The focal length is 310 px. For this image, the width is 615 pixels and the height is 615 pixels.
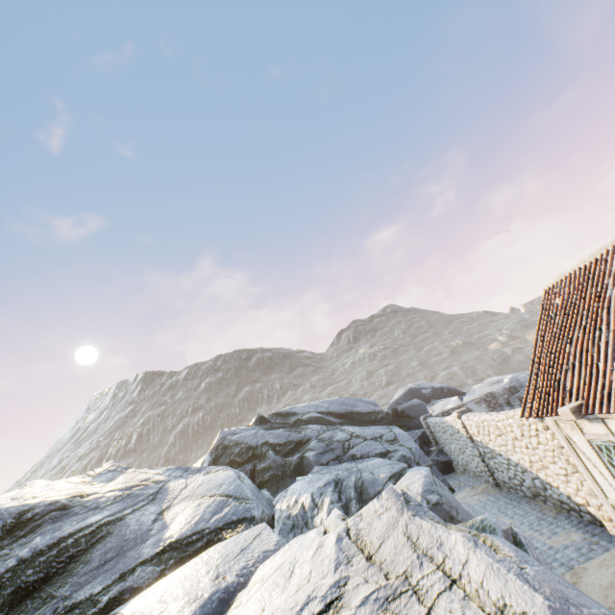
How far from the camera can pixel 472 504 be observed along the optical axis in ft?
40.7

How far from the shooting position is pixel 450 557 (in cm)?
312

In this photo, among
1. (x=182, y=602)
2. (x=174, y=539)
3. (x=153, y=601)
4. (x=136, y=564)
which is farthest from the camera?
(x=174, y=539)

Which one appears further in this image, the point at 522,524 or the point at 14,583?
the point at 522,524

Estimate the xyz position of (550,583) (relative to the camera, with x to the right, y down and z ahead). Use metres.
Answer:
(1.95, 2.22, 2.47)

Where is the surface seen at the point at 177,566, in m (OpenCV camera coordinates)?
(-3.05, 6.07, 7.20)

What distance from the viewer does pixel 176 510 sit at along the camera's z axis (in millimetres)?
9508

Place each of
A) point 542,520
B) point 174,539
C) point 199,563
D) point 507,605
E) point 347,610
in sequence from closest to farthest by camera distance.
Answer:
point 507,605, point 347,610, point 199,563, point 174,539, point 542,520

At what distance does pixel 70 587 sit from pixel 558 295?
14367 millimetres

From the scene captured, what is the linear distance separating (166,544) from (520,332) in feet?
265

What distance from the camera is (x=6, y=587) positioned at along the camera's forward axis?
21.7ft

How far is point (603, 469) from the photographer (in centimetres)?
654

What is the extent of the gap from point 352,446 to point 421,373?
5503cm

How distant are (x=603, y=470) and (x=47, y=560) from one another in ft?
42.3

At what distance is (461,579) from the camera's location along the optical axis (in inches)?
112

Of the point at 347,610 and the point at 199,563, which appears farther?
the point at 199,563

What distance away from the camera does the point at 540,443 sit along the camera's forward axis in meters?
8.80

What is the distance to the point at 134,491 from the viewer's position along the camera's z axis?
428 inches

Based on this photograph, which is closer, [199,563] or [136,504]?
[199,563]

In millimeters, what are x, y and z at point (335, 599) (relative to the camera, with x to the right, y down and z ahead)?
(303, 3119, 3289)

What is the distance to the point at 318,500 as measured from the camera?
34.8 feet

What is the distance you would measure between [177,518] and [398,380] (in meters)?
64.1

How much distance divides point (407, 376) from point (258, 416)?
54044mm
